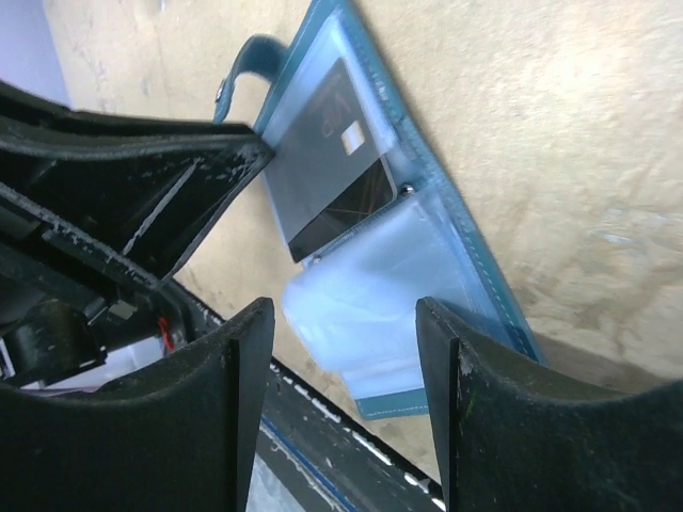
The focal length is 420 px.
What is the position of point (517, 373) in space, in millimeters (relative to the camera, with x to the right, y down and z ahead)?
(32, 22, 80)

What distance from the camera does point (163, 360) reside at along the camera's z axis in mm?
91

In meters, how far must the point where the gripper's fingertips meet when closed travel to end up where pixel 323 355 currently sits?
0.049

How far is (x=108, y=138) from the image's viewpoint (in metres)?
0.162

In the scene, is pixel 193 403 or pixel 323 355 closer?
pixel 193 403

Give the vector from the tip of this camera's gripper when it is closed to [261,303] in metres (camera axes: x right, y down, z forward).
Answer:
(-0.027, -0.002, -0.014)

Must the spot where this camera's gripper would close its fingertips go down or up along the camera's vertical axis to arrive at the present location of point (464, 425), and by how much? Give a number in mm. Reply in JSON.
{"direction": "down", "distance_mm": 20}

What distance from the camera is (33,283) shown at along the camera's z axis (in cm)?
15.2

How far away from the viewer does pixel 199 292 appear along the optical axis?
0.375m

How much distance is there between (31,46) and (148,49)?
1.358 feet

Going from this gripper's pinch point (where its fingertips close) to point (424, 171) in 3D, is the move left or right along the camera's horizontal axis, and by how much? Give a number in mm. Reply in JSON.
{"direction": "right", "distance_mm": 26}

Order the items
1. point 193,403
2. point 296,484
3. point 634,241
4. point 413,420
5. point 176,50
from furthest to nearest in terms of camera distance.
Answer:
point 296,484
point 176,50
point 413,420
point 634,241
point 193,403

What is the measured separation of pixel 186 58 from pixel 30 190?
15.3cm

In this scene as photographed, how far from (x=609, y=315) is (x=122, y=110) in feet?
1.423

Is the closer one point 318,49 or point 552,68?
point 552,68

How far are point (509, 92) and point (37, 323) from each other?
426 millimetres

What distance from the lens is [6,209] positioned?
14.3cm

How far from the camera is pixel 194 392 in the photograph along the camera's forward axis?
0.241 feet

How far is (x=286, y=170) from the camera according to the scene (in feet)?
0.634

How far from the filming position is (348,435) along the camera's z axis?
0.234 m

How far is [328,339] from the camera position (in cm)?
18.4

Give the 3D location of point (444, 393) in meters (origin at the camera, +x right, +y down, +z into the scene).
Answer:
(0.025, 0.034, 0.109)

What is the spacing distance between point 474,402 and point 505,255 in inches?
2.34

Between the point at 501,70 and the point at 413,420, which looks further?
the point at 413,420

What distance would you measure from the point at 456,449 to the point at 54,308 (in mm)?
411

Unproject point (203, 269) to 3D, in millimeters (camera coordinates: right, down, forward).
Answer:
(-121, 6, 348)

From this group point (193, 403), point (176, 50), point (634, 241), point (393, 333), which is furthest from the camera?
point (176, 50)
